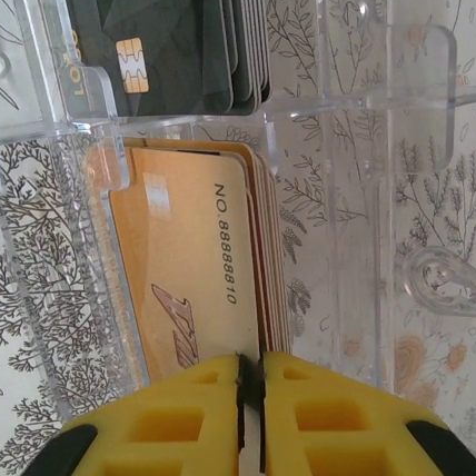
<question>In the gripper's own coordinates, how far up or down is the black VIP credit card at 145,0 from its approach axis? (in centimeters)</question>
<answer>up by 7.3 cm</answer>
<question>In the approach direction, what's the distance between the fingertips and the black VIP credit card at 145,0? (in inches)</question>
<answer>1.0 in</answer>
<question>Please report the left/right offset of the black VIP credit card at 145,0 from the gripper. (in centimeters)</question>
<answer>left by 2.0 cm</answer>
